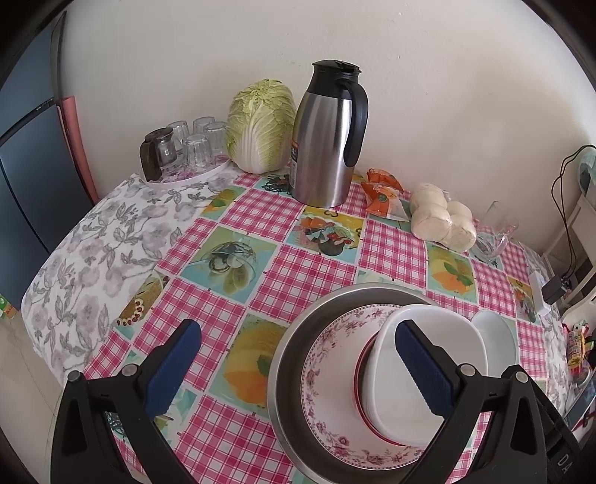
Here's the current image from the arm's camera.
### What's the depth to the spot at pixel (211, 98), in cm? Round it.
51 centimeters

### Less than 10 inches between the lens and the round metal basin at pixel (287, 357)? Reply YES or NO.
YES

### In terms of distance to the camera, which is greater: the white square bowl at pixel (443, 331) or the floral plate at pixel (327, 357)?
The floral plate

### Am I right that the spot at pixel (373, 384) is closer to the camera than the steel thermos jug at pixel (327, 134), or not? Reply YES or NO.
YES

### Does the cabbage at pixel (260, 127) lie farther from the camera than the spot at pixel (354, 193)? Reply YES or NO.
NO

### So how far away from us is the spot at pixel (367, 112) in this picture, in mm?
262 millimeters

